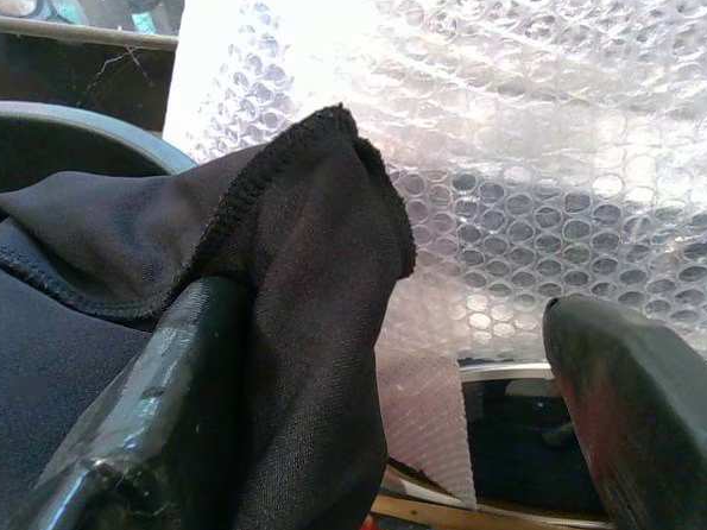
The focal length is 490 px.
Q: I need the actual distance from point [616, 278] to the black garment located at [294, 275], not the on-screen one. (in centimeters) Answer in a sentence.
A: The real-world distance between point [616, 278] and the black garment located at [294, 275] is approximately 12.3 cm.
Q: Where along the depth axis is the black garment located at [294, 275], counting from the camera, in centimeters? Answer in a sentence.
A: From where the picture was taken, the black garment located at [294, 275] is about 8.5 cm away.
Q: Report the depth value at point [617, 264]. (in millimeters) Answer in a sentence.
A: From where the picture was taken, point [617, 264] is about 157 mm away.
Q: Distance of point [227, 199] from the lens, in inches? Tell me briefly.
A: The distance from the camera to point [227, 199] is 3.5 in.
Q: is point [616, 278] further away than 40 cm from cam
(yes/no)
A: No.
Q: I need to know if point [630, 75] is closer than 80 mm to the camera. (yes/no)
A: No.
